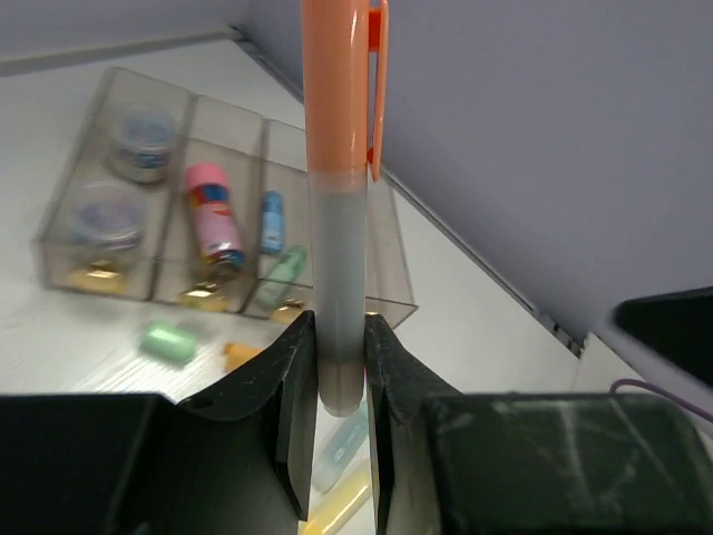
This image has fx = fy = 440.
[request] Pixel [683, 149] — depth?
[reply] 47.4cm
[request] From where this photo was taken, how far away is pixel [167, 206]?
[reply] 42.5cm
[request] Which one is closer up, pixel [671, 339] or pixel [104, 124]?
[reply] Pixel [671, 339]
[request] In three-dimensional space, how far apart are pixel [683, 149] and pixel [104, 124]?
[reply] 59.9cm
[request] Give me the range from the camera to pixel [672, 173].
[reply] 49.0cm
